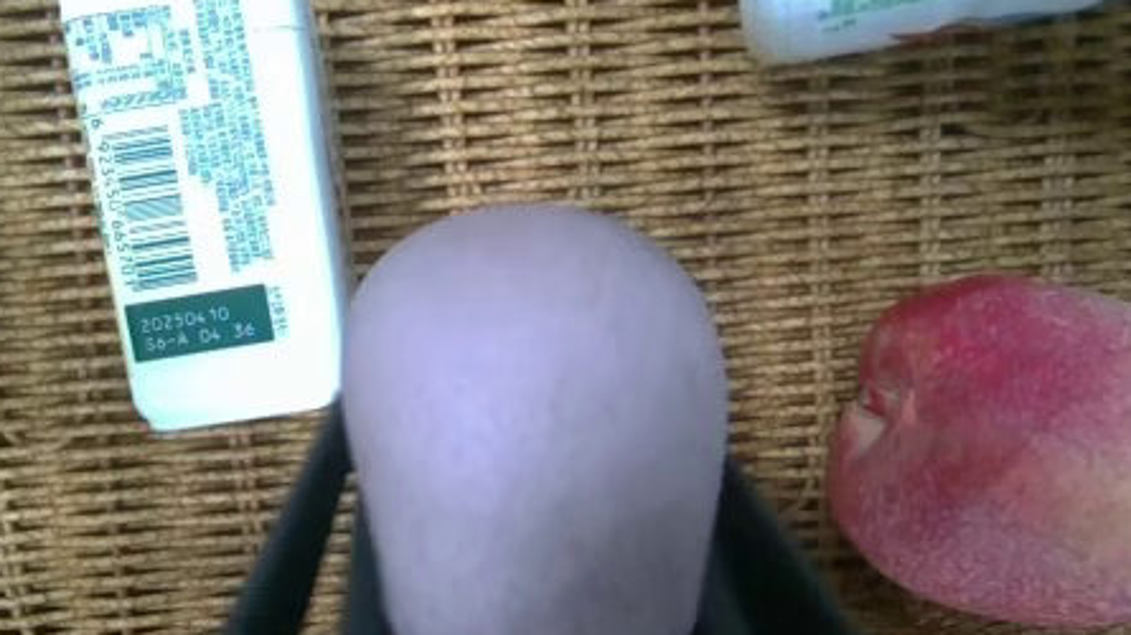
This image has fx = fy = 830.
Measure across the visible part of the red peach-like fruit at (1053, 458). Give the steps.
Actual span ≈ 6.3 cm
Opposite edges: (1007, 621), (1100, 296)
Span in pixels = √((1100 − 1007)² + (621 − 296)²) = 338 px
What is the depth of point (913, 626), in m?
0.19
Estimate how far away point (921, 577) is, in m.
0.16
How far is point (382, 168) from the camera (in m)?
0.19
